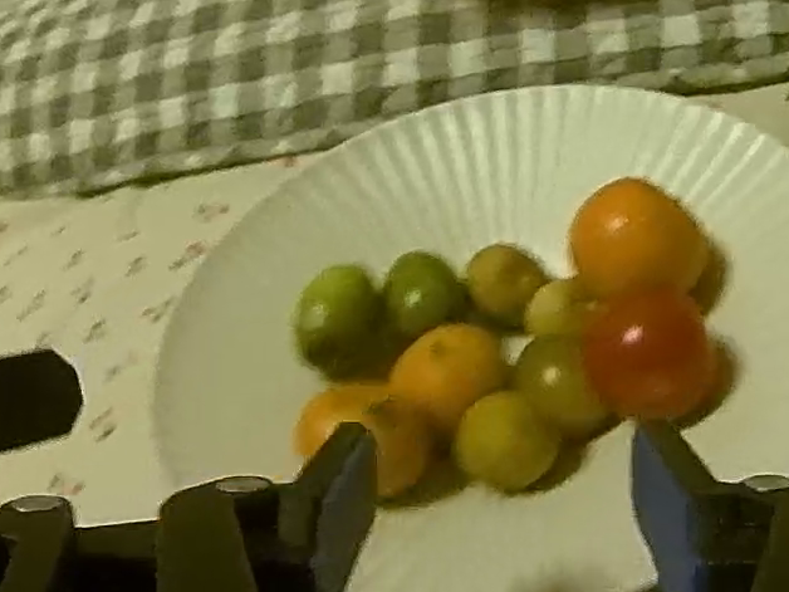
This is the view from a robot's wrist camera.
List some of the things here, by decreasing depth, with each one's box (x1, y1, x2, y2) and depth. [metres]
1. green fruit: [466, 244, 548, 331], 0.293 m
2. green fruit: [383, 251, 469, 339], 0.287 m
3. green fruit: [293, 264, 383, 378], 0.278 m
4. green fruit: [524, 278, 589, 337], 0.278 m
5. orange fruit: [569, 177, 711, 299], 0.262 m
6. orange fruit: [389, 323, 508, 435], 0.260 m
7. green fruit: [513, 337, 612, 439], 0.259 m
8. green fruit: [452, 391, 562, 493], 0.241 m
9. orange fruit: [293, 382, 435, 500], 0.238 m
10. red tomato: [582, 288, 717, 420], 0.234 m

